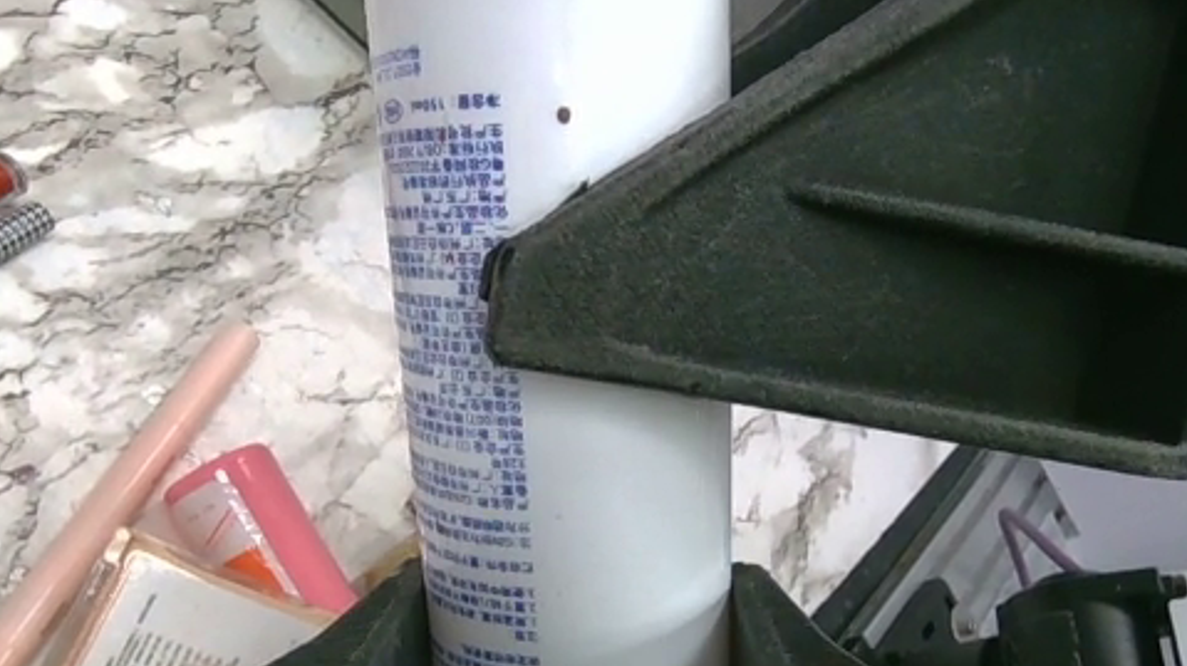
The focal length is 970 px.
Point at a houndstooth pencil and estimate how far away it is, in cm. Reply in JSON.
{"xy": [18, 229], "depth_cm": 27.7}
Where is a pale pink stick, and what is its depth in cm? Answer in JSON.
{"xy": [8, 647], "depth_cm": 24.1}
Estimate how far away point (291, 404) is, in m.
0.33
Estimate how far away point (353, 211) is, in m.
0.37
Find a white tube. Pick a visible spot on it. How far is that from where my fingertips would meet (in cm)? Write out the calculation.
Where the fingertips would meet: pixel (586, 586), depth ≈ 14.9 cm
White tube: pixel (548, 28), depth ≈ 9.8 cm
Ahead = object depth − fingertip depth = 9.8 − 14.9 = -5.1 cm
Right of the fingertips ≈ -0.2 cm
Down from the fingertips ≈ -6.3 cm
Total distance = √(ahead² + right² + down²) = √((-5.1)² + (-0.2)² + (-6.3)²) = 8.1 cm
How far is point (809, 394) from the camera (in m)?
0.11
